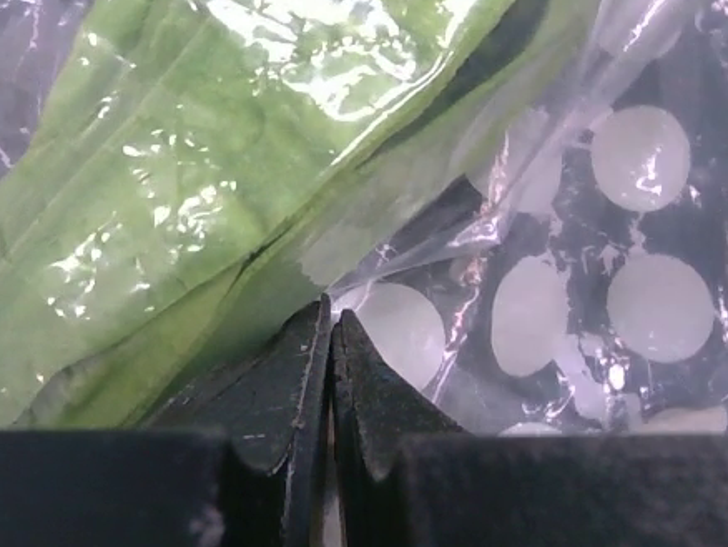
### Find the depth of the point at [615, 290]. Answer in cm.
18.3

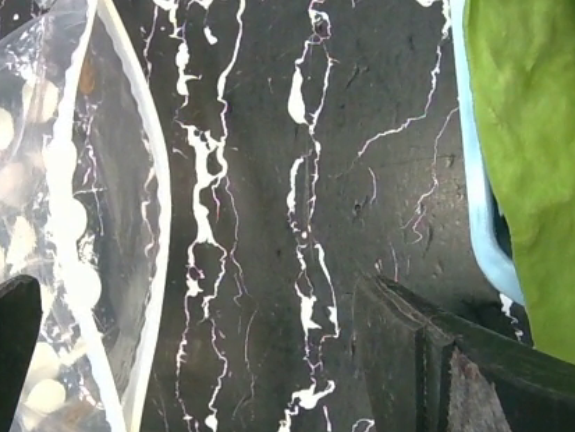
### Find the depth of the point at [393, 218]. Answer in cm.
24.1

